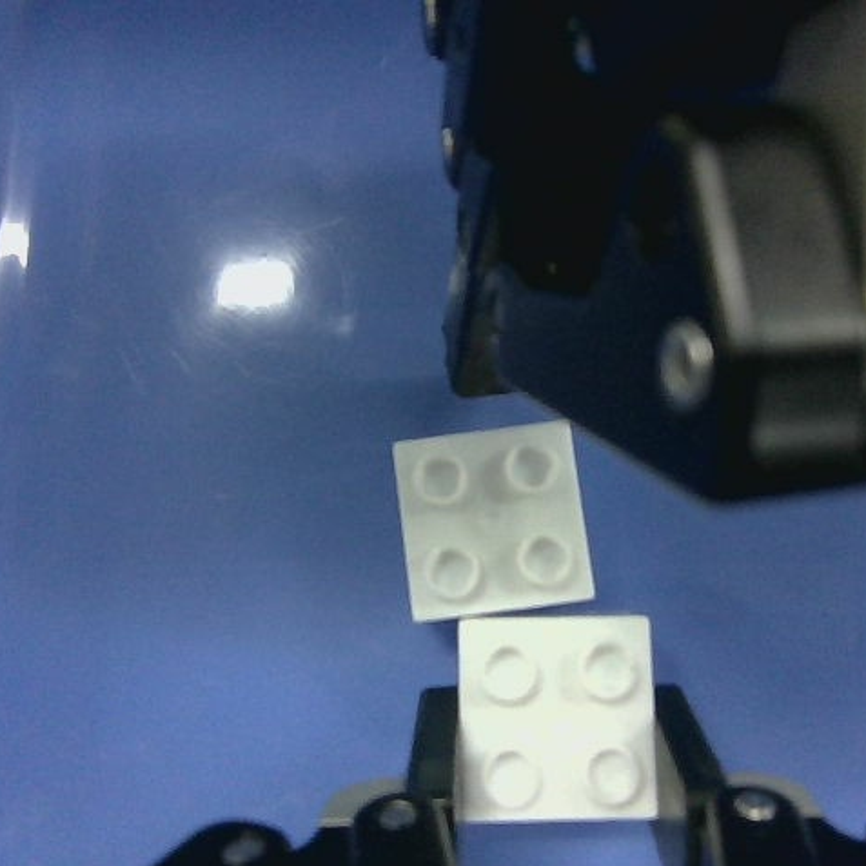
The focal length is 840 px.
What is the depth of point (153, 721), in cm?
16.2
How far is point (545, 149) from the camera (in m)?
0.079
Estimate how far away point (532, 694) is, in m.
0.139
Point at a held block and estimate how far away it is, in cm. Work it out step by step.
Location: (554, 743)
Endpoints: (553, 618), (558, 821)
Apparent size = √((558 - 553)² + (821 - 618)²) = 203 px
Actual size ≈ 3.2 cm
Distance from the camera = focal length · actual size / apparent size = 840 · 3.2 / 203 = 13.2 cm
